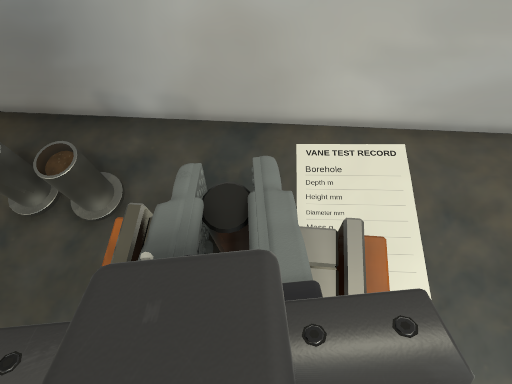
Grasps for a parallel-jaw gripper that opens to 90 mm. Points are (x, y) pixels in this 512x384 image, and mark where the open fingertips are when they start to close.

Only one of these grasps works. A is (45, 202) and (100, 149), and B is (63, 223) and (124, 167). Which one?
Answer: A

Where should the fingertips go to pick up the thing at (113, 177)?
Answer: [[49, 196], [96, 154]]

